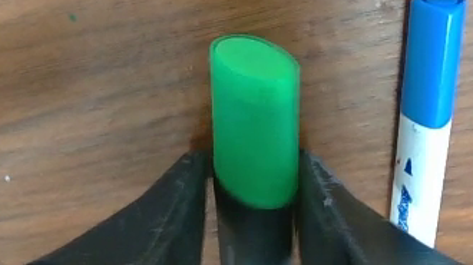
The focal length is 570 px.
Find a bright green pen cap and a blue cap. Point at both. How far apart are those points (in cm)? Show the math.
Bright green pen cap: pixel (252, 73), depth ≈ 12.2 cm
Blue cap: pixel (437, 12), depth ≈ 12.4 cm
Difference in the image plane ≈ 4.3 cm
Depth difference = 12.4 - 12.2 = 0.2 cm
Distance = sqrt(difference in the image plane^2 + depth difference^2) = sqrt(4.3^2 + 0.2^2) = 4.3 cm
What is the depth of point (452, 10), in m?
0.123
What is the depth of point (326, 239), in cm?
8.7
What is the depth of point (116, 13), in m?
0.132
